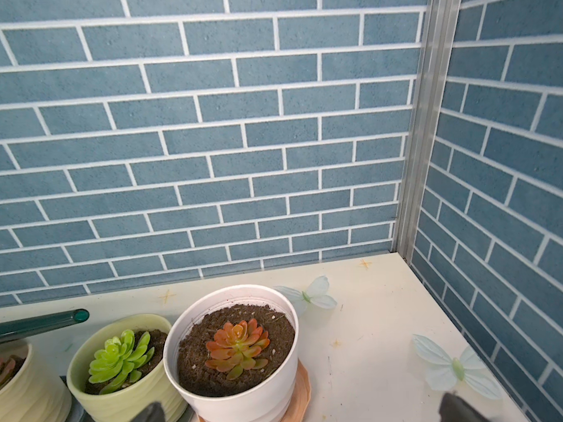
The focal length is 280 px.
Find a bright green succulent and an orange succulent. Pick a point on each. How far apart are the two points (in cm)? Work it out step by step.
Bright green succulent: at (116, 363), depth ≈ 28.8 cm
Orange succulent: at (241, 340), depth ≈ 28.1 cm
Gap in the image plane ≈ 13.2 cm
Depth gap = 28.8 − 28.1 = 0.7 cm
Straight-line distance = √(gap in the image plane² + depth gap²) = √(13.2² + 0.7²) = 13.2 cm
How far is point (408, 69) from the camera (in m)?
0.45
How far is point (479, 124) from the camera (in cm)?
38.1
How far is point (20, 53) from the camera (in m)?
0.36
